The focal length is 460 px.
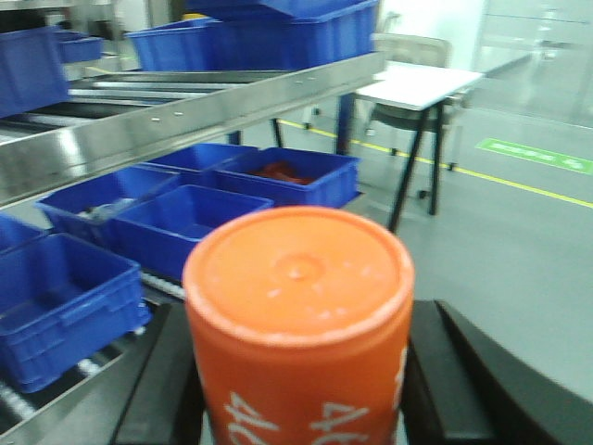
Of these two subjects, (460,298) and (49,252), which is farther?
(460,298)

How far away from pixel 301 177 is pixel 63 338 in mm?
1132

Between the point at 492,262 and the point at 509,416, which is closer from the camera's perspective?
the point at 509,416

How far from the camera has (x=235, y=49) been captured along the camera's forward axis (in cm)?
142.9

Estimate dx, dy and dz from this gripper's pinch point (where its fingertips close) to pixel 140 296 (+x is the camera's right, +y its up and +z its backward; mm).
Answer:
(-416, -207, -1110)

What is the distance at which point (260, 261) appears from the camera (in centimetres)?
9.2

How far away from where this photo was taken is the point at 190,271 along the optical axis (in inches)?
3.58

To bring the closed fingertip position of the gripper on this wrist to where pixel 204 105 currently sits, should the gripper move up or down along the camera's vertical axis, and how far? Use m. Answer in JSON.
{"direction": "up", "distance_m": 0.247}

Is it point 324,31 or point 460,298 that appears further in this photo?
point 460,298

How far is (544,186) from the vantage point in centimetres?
403.3

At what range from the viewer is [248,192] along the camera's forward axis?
1.714 m

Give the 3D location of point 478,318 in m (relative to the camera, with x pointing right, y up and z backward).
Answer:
(0.973, -0.592, -2.459)

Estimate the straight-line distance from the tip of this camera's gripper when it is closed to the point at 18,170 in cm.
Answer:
82.2

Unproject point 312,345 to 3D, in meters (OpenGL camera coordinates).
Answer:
(0.003, -0.023, -0.075)

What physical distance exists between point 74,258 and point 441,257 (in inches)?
89.85

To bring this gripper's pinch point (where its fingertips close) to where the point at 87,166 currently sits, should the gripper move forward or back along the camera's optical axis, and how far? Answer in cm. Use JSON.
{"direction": "forward", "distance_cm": 73.5}

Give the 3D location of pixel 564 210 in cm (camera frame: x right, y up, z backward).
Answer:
(210.1, -2.7, -361.4)

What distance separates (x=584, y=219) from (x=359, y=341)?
403.8cm

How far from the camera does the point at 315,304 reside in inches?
3.22

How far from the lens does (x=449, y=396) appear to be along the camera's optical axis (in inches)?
3.80

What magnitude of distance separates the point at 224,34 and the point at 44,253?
866 mm

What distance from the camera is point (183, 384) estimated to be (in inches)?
4.04

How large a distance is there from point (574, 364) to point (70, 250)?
7.402 ft

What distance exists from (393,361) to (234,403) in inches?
1.20

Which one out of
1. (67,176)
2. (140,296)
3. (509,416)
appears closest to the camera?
(509,416)

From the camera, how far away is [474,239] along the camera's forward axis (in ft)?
10.530

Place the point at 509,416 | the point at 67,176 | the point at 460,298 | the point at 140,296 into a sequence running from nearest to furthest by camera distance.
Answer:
the point at 509,416 < the point at 67,176 < the point at 140,296 < the point at 460,298
